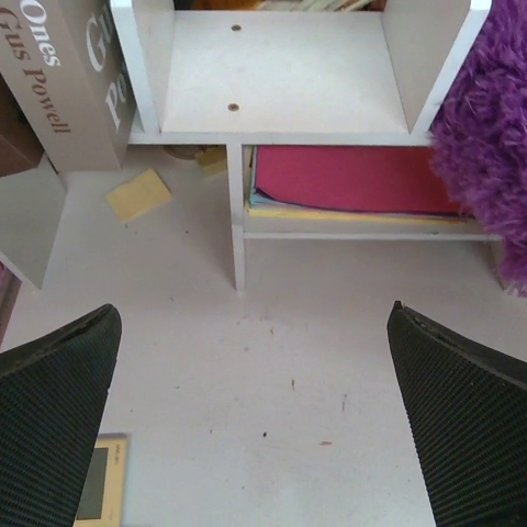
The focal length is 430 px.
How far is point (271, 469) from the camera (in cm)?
41.6
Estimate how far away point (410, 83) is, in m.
0.299
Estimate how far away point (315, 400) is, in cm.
44.8
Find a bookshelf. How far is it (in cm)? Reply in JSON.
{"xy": [237, 79], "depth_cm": 32.5}
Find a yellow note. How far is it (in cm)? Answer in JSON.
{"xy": [144, 192], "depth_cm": 57.6}
